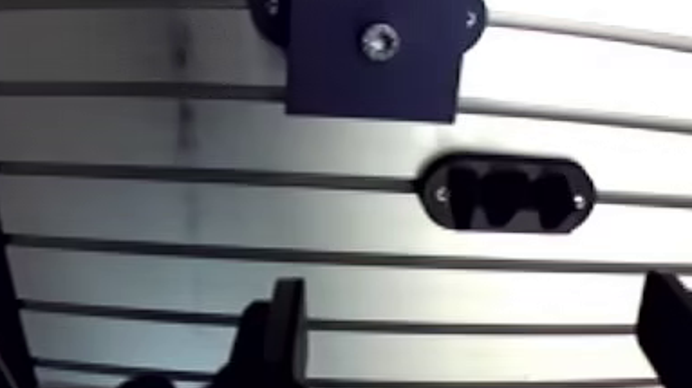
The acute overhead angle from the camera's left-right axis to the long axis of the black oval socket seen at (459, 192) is 1°.
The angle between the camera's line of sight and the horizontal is 64°.
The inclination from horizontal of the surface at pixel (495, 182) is 32°.
